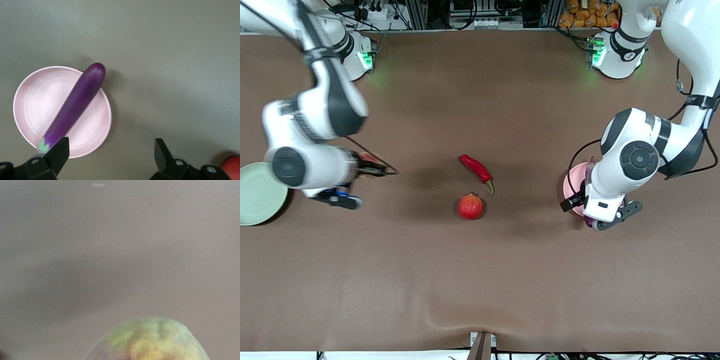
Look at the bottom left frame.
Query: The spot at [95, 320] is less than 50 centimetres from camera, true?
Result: Yes
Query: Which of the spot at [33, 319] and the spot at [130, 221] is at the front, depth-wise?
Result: spot at [130, 221]
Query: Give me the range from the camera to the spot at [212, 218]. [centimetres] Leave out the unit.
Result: 32.0
